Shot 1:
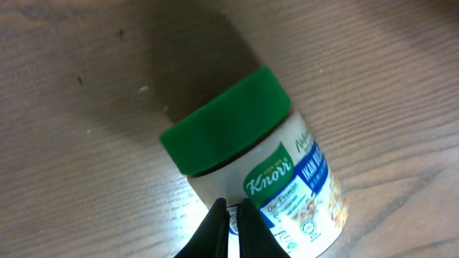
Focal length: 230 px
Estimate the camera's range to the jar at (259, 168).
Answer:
91 millimeters
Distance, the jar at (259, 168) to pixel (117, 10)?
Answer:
127 millimeters
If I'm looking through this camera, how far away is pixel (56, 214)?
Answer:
150 millimeters
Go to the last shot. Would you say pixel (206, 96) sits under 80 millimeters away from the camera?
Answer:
no
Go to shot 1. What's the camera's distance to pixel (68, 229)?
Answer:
153 millimeters
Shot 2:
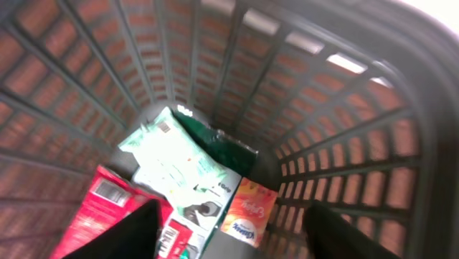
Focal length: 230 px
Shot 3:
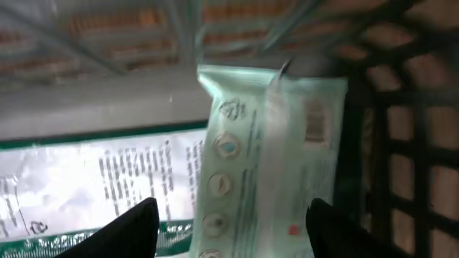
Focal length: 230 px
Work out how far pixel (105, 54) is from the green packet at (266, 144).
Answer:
77 millimeters
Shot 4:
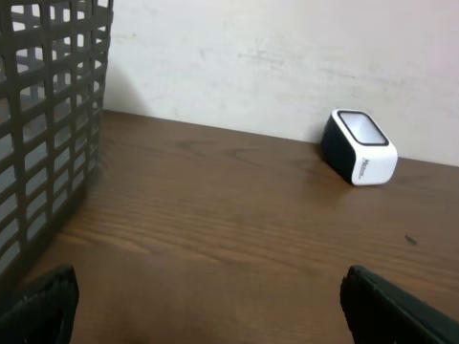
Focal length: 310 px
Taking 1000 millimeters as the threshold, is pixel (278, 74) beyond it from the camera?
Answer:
no
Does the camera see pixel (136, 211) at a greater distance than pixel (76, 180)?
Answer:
yes
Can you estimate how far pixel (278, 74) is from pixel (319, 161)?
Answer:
176 millimeters
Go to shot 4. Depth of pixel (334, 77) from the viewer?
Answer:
582 millimeters
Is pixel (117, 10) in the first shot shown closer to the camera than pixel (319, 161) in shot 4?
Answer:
yes
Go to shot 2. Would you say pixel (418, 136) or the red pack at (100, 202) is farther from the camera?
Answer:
the red pack at (100, 202)
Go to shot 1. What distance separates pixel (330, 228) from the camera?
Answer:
96 millimeters
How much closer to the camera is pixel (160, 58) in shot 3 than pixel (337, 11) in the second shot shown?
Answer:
36 millimeters
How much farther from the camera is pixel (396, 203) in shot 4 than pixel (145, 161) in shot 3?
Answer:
371 millimeters
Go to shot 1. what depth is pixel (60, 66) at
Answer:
139 millimeters
